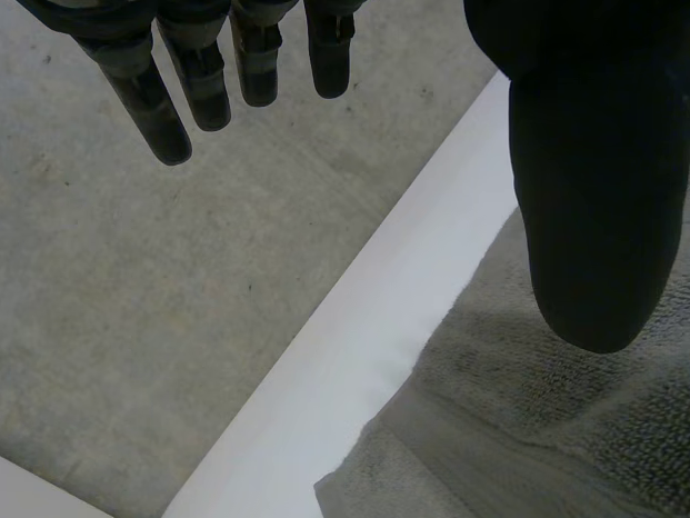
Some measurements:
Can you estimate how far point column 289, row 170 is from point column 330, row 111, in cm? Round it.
Estimated: 11 cm.

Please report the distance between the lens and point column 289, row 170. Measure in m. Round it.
I'd estimate 0.65 m.

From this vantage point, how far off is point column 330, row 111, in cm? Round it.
It's roughly 67 cm from the lens.

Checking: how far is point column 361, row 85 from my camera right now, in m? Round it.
The depth is 0.68 m.

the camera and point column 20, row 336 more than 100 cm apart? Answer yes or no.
no

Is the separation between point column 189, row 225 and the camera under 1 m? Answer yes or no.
yes

